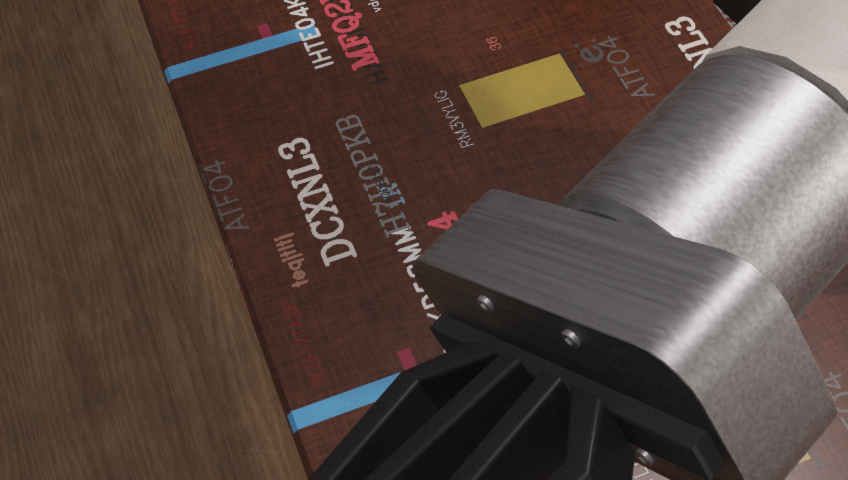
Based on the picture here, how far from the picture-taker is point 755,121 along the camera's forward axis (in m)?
0.293

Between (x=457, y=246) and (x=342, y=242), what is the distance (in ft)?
0.615

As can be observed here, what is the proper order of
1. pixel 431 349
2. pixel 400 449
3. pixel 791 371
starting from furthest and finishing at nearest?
1. pixel 431 349
2. pixel 400 449
3. pixel 791 371

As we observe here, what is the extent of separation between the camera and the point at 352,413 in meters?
0.455

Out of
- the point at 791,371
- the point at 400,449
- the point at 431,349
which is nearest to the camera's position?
the point at 791,371

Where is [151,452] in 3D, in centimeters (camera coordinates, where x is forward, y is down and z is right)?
(128.0, 22.7, -29.1)

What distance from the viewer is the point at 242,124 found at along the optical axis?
537mm

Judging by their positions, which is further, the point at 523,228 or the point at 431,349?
the point at 431,349

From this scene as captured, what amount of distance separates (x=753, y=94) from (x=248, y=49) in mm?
316

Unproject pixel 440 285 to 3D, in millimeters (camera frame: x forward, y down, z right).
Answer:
(322, 12, 4)

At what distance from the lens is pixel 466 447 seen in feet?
0.967

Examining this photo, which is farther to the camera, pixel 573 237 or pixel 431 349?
pixel 431 349

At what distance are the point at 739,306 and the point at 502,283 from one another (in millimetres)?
63

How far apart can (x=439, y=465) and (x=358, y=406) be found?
0.548 ft

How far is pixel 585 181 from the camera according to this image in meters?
0.305

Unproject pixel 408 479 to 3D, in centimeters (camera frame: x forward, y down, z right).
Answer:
(28.9, 5.8, -0.4)

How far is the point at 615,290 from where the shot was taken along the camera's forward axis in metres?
0.268

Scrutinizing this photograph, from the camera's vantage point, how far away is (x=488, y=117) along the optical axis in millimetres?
535

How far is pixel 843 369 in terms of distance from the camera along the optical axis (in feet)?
1.506

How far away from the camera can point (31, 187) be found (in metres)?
1.486

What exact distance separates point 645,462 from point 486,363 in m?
0.047
